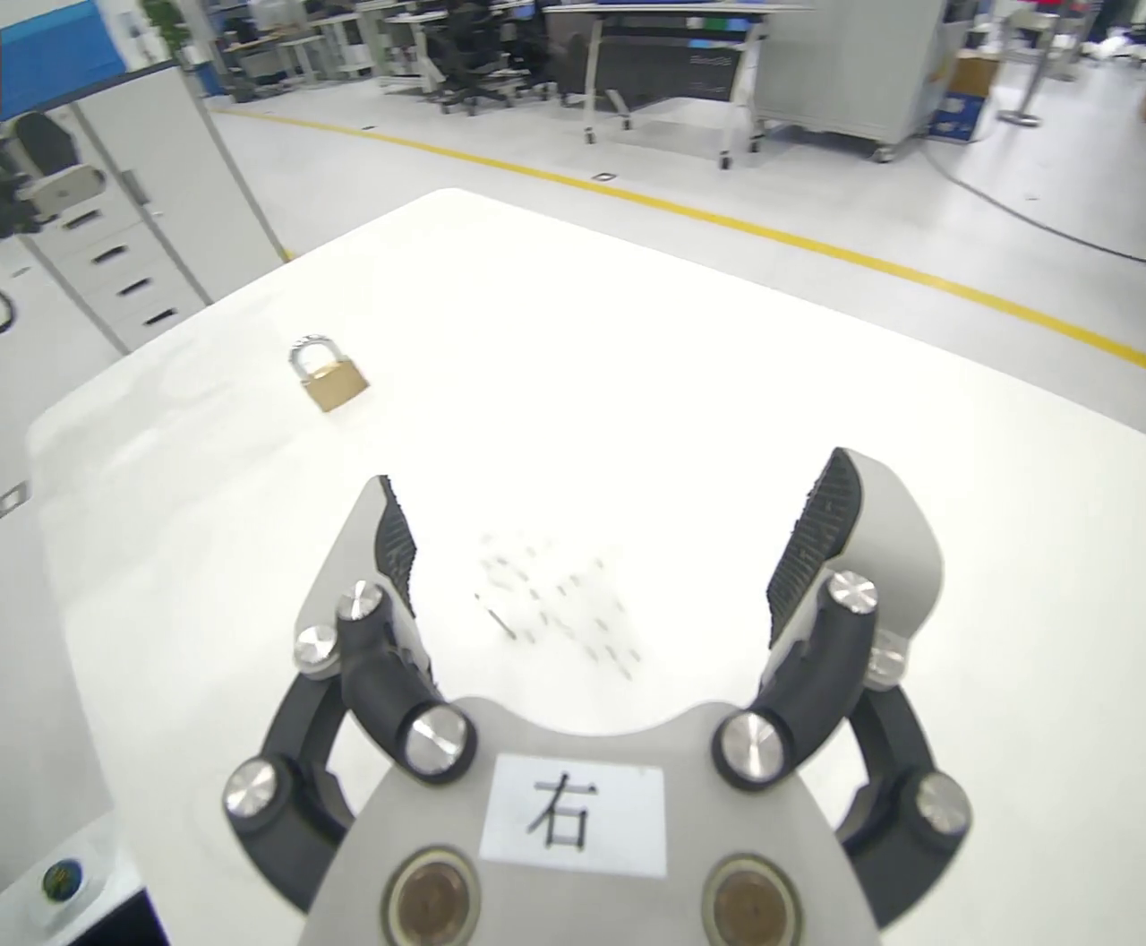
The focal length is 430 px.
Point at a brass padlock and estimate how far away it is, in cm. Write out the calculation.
Pixel: (336, 382)
Endpoints: (303, 386), (343, 355)
Apparent span = sqrt((343 - 303)**2 + (386 - 355)**2) = 51 px
Real span ~ 4.1 cm
Depth = focal length * real span / apparent span = 430 * 4.1 / 51 = 34.6 cm
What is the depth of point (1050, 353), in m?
1.344
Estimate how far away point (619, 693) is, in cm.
21.1
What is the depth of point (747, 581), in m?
0.239
